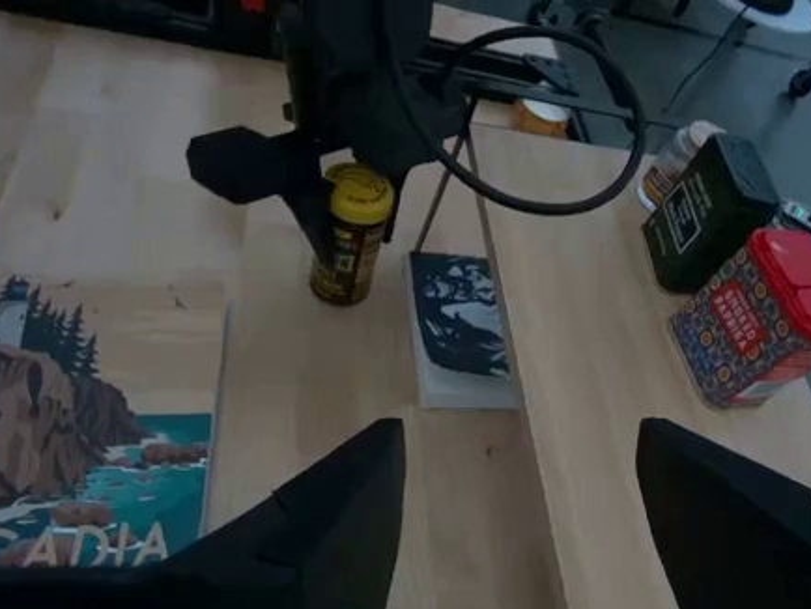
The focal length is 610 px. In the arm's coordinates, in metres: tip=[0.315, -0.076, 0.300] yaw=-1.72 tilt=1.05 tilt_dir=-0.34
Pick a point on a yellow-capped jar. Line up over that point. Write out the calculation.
Yellow-capped jar: pixel (352, 232)
Spot straight below the gripper: below the image
Error right in the image ≈ -0.026 m
Error up in the image ≈ 0.261 m
Image right, in the arm's axes = (cos(yaw), sin(yaw)) = (cos(-1.72), sin(-1.72)) = (-0.149, -0.989)
Image up, in the arm's axes = (-sin(yaw), cos(yaw)) = (0.989, -0.149)
Move = error right × image right + error up × image up = -0.026 × (-0.149, -0.989) + 0.261 × (0.989, -0.149) = (0.262, -0.013) m
New position = tip + move = (0.315, -0.076) + (0.262, -0.013) = (0.577, -0.089) m
Distance to move = √(0.262² + (-0.013)²) = 0.262 m
Already lined up (within 0.02 m)? 0.262 ≥ 0.02, so no
